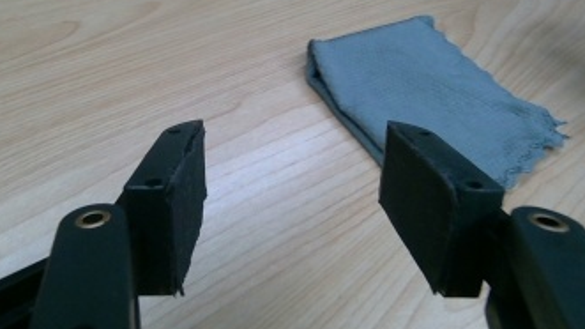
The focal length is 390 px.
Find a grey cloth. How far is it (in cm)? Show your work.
Position in the image: (387, 71)
Opposite edges: (339, 38), (515, 179)
Size in pixels = √((515 - 339)² + (179 - 38)²) = 226 px
Real size ≈ 12.5 cm
Depth = focal length · real size / size in pixels = 390 · 12.5 / 226 = 21.6 cm
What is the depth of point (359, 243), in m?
0.164
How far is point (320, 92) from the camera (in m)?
0.214
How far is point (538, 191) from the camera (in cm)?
20.1
